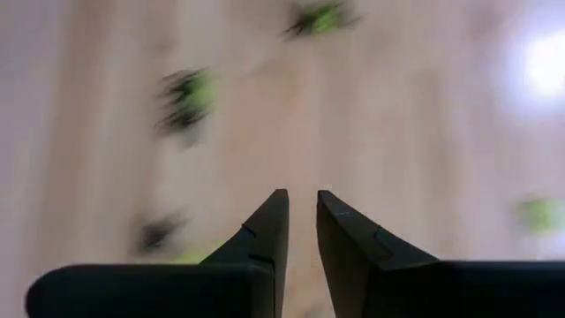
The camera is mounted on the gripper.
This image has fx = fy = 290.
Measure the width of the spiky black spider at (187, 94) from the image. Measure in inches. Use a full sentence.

A grasp on the spiky black spider at (187, 94) requires a jaw opening of about 1.1 inches.

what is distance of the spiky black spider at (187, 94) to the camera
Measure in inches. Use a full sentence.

The image puts the spiky black spider at (187, 94) at a depth of 7.5 inches.

